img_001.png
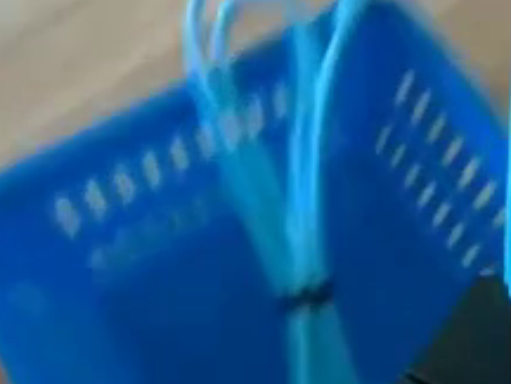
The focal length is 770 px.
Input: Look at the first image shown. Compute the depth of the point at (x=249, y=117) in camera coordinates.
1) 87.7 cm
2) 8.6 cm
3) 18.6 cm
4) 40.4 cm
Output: 3)
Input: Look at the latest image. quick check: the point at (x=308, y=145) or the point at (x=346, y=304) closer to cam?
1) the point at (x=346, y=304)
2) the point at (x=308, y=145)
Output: 2)
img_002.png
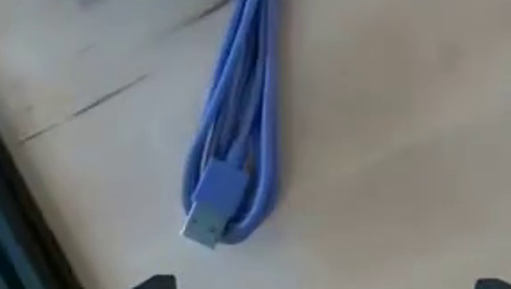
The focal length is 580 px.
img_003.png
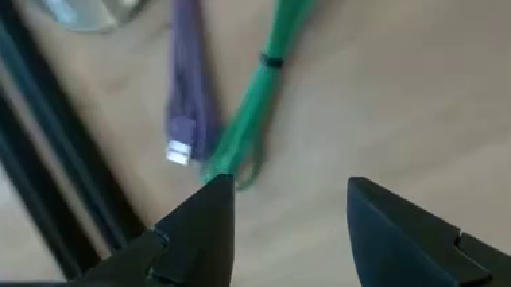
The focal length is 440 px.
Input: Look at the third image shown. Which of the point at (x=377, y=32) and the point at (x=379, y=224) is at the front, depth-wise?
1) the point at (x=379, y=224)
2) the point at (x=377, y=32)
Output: 1)
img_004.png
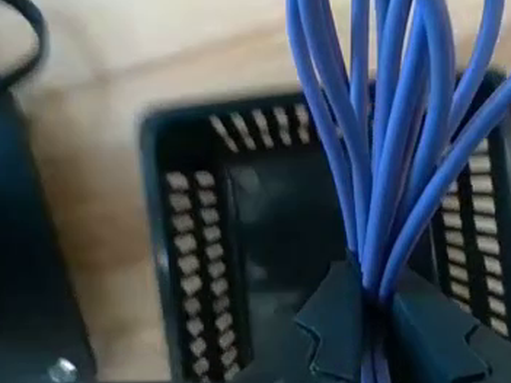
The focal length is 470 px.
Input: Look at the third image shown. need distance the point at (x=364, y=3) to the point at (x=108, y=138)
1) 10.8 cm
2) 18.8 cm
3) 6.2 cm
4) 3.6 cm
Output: 2)
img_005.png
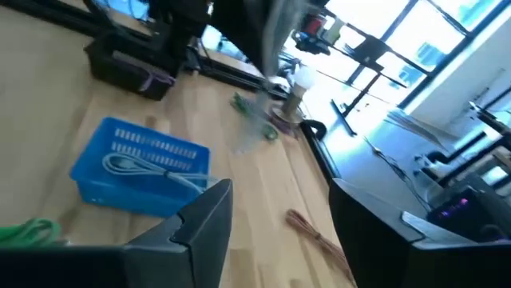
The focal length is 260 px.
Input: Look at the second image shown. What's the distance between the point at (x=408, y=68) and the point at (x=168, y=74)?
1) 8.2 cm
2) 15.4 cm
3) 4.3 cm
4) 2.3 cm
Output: 1)
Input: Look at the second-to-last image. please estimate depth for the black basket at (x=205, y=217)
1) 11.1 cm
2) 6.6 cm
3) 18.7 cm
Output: 3)
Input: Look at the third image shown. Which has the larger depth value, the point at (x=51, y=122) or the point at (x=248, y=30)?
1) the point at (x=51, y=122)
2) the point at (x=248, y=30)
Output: 1)
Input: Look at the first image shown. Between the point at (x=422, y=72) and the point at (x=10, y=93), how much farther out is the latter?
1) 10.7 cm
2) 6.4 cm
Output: 2)
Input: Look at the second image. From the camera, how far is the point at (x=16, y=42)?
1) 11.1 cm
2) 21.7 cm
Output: 2)
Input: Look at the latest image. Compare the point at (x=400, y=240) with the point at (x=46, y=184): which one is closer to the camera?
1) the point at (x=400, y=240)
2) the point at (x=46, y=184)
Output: 1)
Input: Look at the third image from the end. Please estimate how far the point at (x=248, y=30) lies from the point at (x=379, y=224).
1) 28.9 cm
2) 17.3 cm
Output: 2)
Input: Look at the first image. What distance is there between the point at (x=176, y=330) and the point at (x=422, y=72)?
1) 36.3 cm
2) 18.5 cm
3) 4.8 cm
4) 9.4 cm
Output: 4)
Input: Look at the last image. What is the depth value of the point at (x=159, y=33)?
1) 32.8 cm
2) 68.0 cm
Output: 2)
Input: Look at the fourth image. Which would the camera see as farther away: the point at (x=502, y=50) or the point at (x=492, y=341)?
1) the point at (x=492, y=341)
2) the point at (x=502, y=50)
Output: 2)
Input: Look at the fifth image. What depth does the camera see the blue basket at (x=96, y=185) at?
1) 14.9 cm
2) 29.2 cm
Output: 2)
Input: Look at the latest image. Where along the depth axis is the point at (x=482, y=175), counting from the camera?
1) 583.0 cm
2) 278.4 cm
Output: 2)
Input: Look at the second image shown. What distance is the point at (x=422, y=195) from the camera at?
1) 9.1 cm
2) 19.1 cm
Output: 2)
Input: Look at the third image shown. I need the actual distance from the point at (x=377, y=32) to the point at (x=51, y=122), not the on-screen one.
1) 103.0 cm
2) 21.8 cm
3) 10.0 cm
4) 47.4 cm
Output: 2)
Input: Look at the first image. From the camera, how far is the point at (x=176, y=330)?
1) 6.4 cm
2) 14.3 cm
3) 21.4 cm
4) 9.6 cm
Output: 3)
